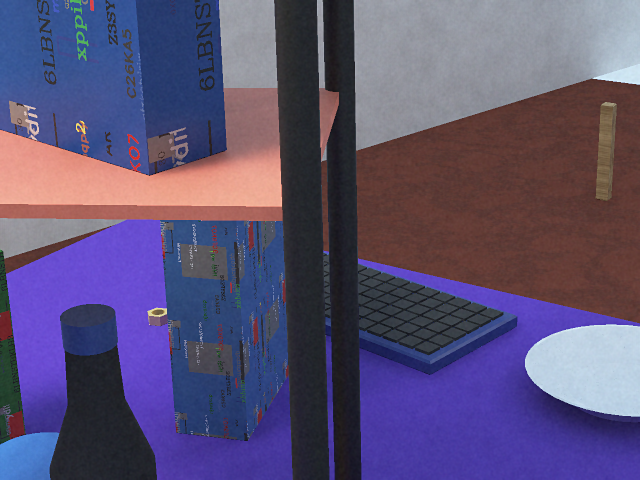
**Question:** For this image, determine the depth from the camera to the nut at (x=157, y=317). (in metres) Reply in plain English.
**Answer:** The camera depth at the nut at (x=157, y=317) is 1.251 metres.

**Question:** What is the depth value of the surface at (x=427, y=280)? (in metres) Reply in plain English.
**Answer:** Relative to the camera, the surface at (x=427, y=280) sits at a depth of 1.341 metres.

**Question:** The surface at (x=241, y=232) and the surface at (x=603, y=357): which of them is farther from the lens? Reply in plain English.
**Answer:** When the surface at (x=241, y=232) and the surface at (x=603, y=357) are compared by camera distance, the farther is the surface at (x=603, y=357).

